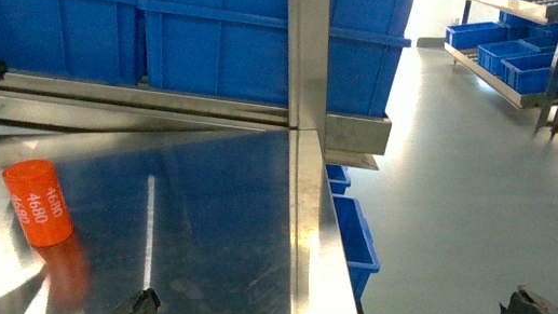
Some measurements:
L/R offset to the orange round capacitor near 30,179 from the tips, in inches? 10.7 inches to the left
find the forward offset of the orange round capacitor near 30,179 from the fingertips along the gripper's pointing direction
Give it in inches. 12.1 inches
